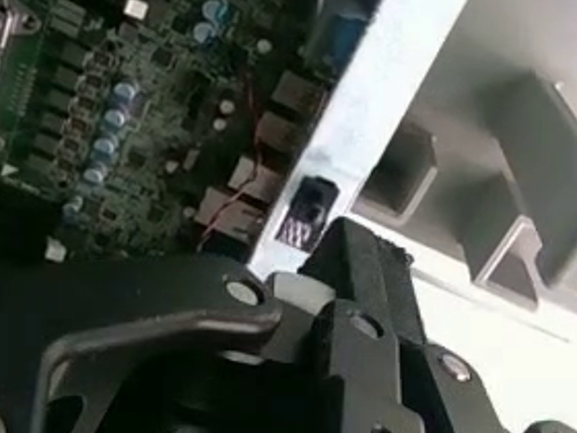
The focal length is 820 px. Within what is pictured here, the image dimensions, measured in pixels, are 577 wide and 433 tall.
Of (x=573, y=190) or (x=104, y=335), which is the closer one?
(x=104, y=335)

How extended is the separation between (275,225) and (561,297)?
23.5 cm

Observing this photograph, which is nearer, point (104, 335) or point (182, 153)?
point (104, 335)

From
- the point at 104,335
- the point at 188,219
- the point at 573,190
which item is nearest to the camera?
the point at 104,335

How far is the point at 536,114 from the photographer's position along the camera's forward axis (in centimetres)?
32.0

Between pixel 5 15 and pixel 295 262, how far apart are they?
0.19 metres

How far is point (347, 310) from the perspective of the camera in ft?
0.40

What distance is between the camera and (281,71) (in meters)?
0.33

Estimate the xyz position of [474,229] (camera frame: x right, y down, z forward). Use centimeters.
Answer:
(8.4, 0.7, 36.9)

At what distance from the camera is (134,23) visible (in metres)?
0.33

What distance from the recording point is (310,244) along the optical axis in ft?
0.66

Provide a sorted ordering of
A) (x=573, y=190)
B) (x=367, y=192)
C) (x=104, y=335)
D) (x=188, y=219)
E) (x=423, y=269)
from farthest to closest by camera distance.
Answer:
(x=423, y=269), (x=188, y=219), (x=367, y=192), (x=573, y=190), (x=104, y=335)

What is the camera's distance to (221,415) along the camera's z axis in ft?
0.35

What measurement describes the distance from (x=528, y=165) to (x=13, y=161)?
8.54 inches

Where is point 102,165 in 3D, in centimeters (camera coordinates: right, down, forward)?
(-8.0, -2.1, 35.9)

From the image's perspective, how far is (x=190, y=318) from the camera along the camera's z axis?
10.0 centimetres

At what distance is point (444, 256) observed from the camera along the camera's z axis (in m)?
0.39

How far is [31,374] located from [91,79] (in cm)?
27.9

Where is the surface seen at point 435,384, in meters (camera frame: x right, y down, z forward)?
(0.021, 0.024, 0.115)

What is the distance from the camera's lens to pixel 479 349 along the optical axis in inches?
16.26

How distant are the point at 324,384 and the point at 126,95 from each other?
0.849 feet

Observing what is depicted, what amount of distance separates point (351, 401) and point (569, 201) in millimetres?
171

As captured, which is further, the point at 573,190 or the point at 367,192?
the point at 367,192
